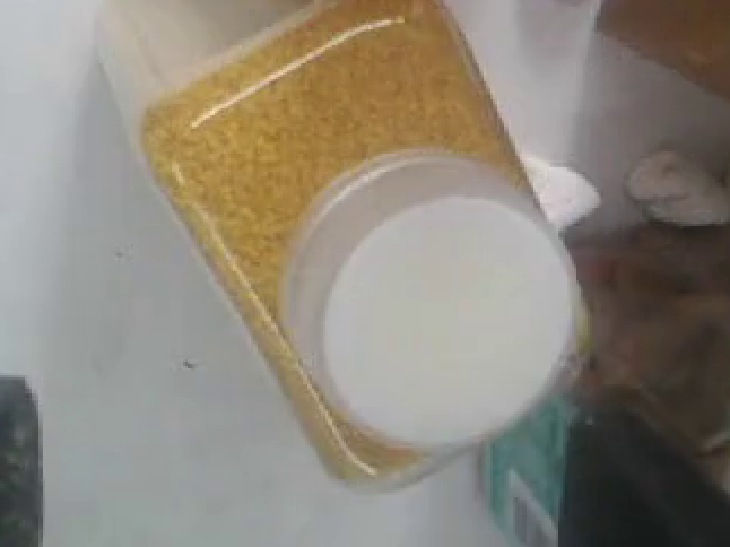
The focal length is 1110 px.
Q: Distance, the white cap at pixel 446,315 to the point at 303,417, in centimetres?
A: It comes to 3.8 centimetres.
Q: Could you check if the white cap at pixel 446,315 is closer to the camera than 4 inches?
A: No.
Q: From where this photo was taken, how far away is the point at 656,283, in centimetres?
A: Roughly 28.9 centimetres from the viewpoint.
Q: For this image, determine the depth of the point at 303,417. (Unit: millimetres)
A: Looks like 179 millimetres.
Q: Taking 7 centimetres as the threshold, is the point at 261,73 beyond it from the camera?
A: Yes.
